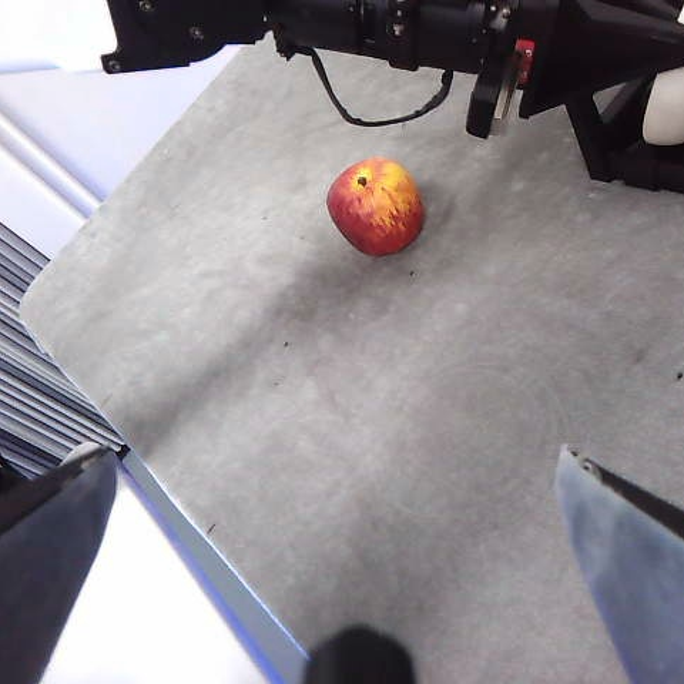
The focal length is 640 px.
Input: How far is the apple from where the fingertips are?
A: 19.8 centimeters
B: 5.5 centimeters
C: 10.4 centimeters
D: 37.6 centimeters
Output: D
